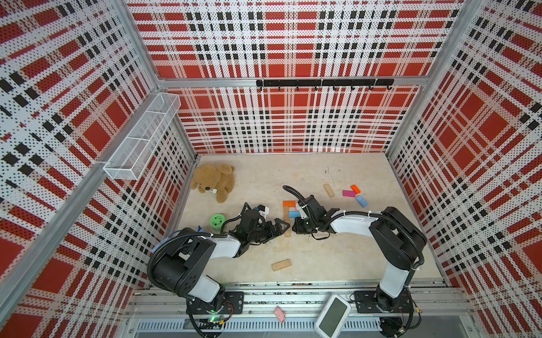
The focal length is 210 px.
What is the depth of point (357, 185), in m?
1.085
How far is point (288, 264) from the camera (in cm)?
83.4
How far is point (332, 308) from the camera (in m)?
0.698
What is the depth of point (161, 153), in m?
0.960
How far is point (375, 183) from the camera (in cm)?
109.5
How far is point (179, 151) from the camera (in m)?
1.139
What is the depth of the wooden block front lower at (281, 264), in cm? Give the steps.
Endpoints: (271, 267), (291, 262)
True span ≈ 8.3 cm
Apparent span = √((291 − 271)² + (267 − 262)²) = 21 px
Distance from the camera = focal length × true span ÷ apparent span = 210 × 8.3 ÷ 21 = 83.0 cm
